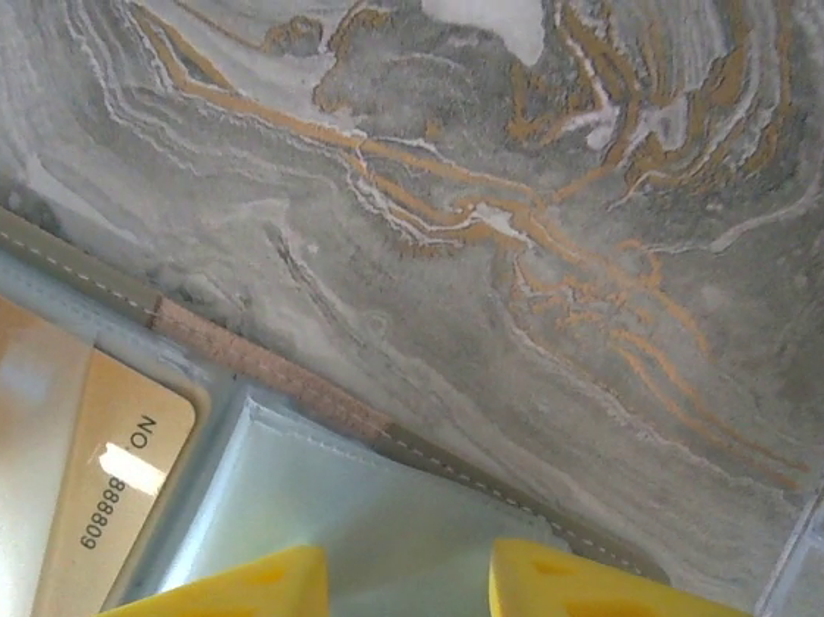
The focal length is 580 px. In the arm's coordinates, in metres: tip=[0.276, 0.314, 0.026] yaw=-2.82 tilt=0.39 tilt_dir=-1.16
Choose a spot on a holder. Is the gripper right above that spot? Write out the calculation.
Holder: pixel (372, 514)
Going straight down, the gripper lands at: (410, 557)
Offset right in the image: about -0.006 m
Offset up in the image: about 0.007 m
Image right, in the arm's axes = (cos(yaw), sin(yaw)) = (cos(-2.82), sin(-2.82)) = (-0.949, -0.316)
Image up, in the arm's axes = (-sin(yaw), cos(yaw)) = (0.316, -0.949)
Move = offset right * image right + offset up * image up = -0.006 * (-0.949, -0.316) + 0.007 * (0.316, -0.949) = (0.008, -0.005) m
Target = tip + move = (0.276, 0.314) + (0.008, -0.005) = (0.284, 0.309) m
Distance to move = sqrt(0.008^2 + (-0.005)^2) = 0.009 m
Lined up (within 0.02 m)? 0.009 < 0.02, so yes
